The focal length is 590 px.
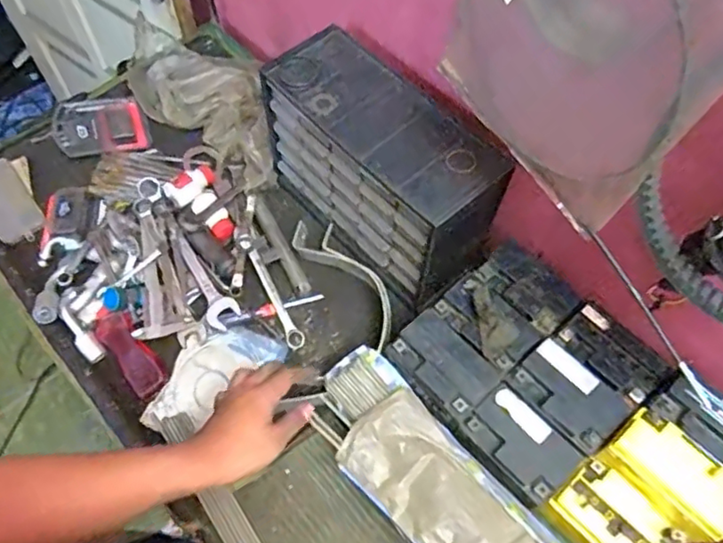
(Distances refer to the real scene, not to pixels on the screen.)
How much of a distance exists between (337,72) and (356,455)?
16.99 inches

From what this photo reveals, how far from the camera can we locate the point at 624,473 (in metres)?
0.624

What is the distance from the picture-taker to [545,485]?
2.017 ft

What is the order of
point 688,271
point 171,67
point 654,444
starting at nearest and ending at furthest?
point 688,271 < point 654,444 < point 171,67

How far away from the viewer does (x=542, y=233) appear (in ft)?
2.352

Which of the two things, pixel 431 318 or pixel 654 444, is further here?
pixel 431 318

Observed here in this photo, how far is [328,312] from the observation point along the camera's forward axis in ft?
2.546

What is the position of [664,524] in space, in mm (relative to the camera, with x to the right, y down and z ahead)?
(295, 247, 604)

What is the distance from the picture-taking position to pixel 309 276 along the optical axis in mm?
801

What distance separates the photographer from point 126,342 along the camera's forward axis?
2.419 ft

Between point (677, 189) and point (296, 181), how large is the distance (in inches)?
18.57

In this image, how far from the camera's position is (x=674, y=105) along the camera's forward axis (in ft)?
1.240

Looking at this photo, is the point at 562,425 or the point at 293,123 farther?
the point at 293,123

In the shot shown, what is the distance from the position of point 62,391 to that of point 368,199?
3.784 ft

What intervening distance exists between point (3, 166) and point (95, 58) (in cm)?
86.3

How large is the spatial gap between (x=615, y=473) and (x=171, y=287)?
55.4 centimetres

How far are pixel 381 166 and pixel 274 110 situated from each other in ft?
0.614

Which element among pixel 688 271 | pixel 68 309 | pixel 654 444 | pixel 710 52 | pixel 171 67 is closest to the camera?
pixel 710 52

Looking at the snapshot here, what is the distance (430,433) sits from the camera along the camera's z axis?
0.624 m

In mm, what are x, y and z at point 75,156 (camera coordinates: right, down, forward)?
(-442, -178, 887)

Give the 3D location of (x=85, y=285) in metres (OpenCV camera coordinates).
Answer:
(-0.364, 0.018, 0.760)

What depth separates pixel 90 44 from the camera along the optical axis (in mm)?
1503
